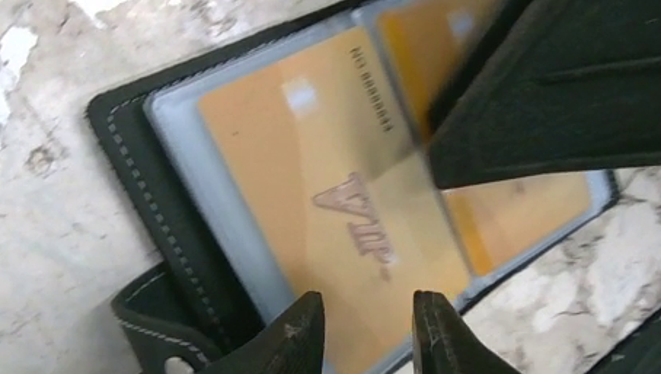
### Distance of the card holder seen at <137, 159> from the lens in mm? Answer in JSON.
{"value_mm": 153}

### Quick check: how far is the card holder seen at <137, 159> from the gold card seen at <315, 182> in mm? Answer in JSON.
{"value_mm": 44}

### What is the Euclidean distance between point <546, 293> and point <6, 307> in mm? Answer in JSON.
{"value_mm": 171}

